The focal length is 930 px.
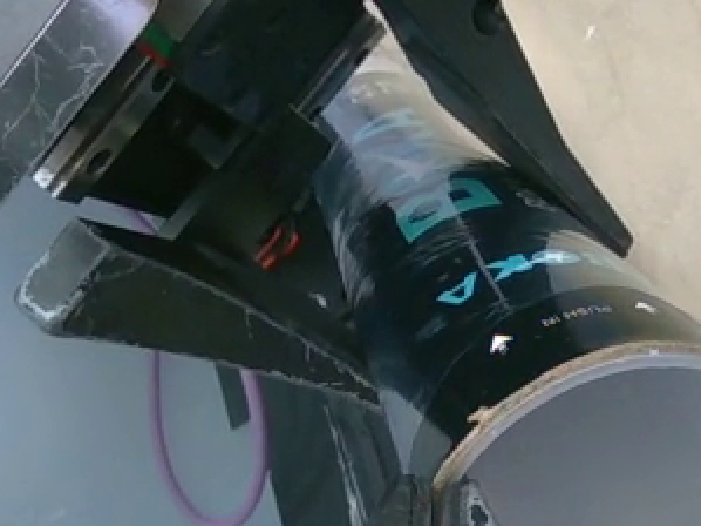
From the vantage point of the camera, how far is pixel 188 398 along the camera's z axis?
551 mm

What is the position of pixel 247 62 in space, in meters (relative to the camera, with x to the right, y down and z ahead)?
(-0.020, -0.038, 0.189)

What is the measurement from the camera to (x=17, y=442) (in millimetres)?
650

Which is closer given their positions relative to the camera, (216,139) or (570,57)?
(216,139)

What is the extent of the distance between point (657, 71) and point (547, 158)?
23.7cm

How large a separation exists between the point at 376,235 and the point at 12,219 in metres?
0.580

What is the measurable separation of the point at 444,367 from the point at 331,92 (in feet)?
0.365

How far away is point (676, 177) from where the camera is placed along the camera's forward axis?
0.401 m

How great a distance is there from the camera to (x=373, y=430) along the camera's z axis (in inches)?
18.11

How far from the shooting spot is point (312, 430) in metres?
0.481

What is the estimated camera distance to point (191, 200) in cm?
22.2

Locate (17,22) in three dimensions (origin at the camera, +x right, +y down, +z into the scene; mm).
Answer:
(-39, -28, 117)

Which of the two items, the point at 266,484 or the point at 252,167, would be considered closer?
the point at 252,167

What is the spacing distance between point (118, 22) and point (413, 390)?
0.077m

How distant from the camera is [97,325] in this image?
0.180 m

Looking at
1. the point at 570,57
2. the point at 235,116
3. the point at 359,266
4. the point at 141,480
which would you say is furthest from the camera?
the point at 141,480

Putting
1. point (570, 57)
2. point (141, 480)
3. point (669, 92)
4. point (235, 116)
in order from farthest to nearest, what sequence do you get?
point (141, 480) > point (570, 57) > point (669, 92) > point (235, 116)

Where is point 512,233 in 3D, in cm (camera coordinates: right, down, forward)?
(3.3, -0.6, 18.7)

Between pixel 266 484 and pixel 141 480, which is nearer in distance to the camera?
pixel 266 484

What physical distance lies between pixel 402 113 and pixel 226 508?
28.9cm

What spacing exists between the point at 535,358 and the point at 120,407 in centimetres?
48.5

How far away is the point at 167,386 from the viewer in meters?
0.566

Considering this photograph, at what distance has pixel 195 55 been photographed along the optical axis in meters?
0.173
